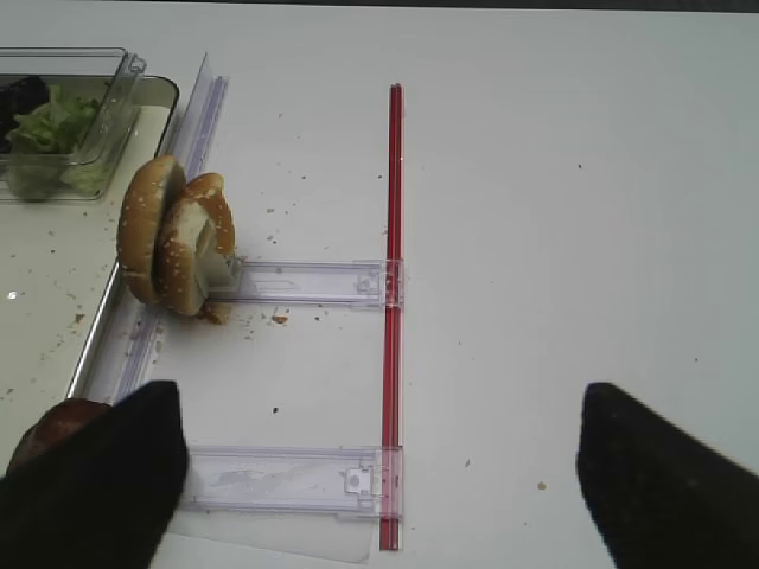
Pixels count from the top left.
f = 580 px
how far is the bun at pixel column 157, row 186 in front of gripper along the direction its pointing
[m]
around 0.226 m
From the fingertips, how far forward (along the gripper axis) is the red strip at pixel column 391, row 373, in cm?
around 21.9 cm
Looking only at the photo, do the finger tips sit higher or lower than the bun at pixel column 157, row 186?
lower
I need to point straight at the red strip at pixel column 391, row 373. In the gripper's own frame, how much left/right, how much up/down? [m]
right: 0.007 m / down: 0.125 m
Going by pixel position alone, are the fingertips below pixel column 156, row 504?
no
